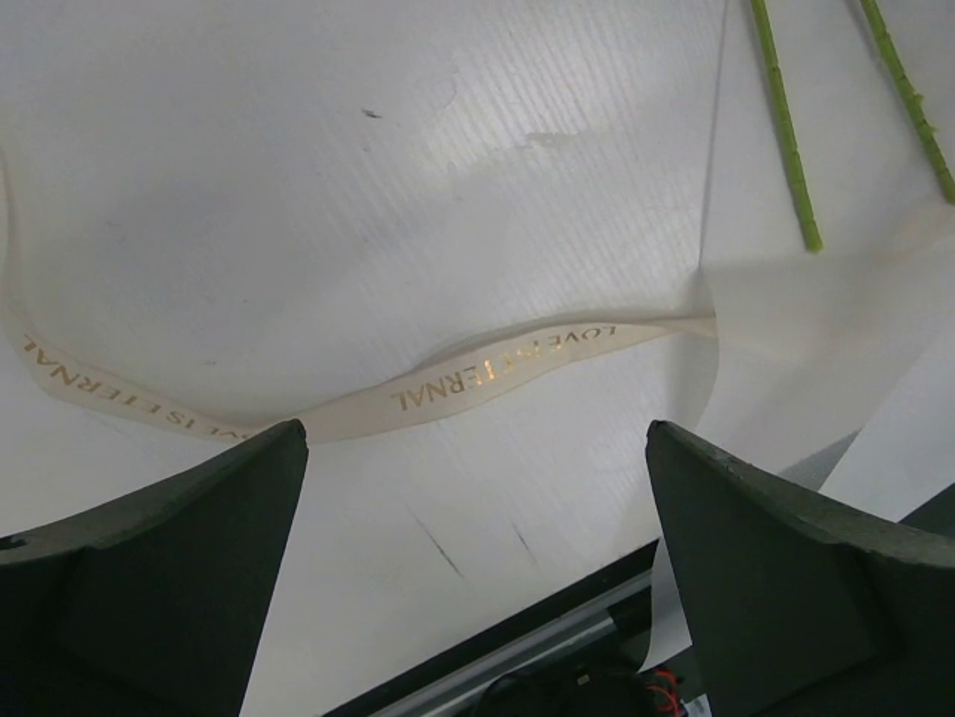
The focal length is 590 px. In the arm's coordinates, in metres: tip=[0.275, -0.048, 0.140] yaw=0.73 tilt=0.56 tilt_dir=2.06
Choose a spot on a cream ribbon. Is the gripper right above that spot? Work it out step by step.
Cream ribbon: pixel (439, 389)
Going straight down, the gripper lands at: (437, 313)
Offset right in the image: about 0.001 m
Offset up in the image: about -0.037 m
Image right, in the arm's axes = (cos(yaw), sin(yaw)) = (cos(0.73), sin(0.73)) = (0.745, 0.667)
Image up, in the arm's axes = (-sin(yaw), cos(yaw)) = (-0.667, 0.745)
Move = offset right * image right + offset up * image up = 0.001 * (0.745, 0.667) + (-0.037) * (-0.667, 0.745) = (0.025, -0.027) m
Target = tip + move = (0.275, -0.048) + (0.025, -0.027) = (0.300, -0.075) m
Length of the move = sqrt(0.025^2 + (-0.027)^2) = 0.037 m
Lined up (within 0.02 m)? 0.037 >= 0.02, so no
